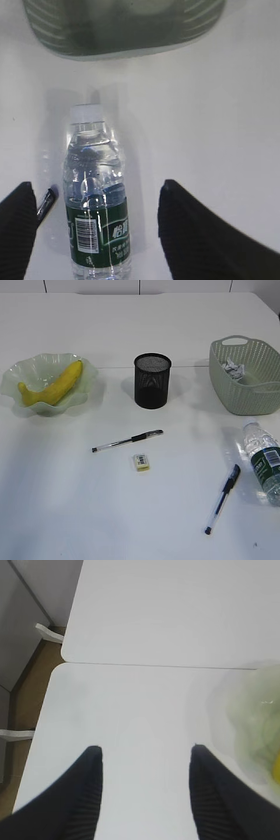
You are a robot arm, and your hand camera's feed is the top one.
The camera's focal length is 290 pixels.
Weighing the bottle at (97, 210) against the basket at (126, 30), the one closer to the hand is the bottle.
